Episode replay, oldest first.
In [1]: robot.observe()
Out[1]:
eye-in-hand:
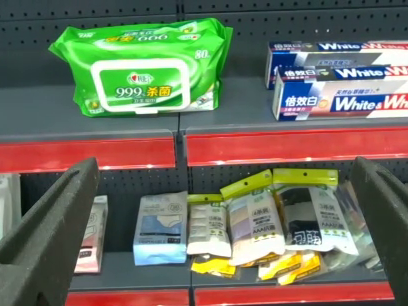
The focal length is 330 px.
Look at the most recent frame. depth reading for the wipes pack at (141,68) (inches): 15
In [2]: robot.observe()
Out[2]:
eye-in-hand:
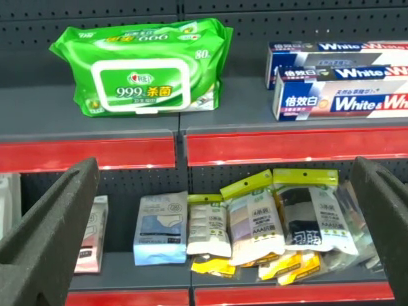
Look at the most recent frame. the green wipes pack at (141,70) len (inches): 7
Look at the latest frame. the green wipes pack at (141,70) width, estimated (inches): 4
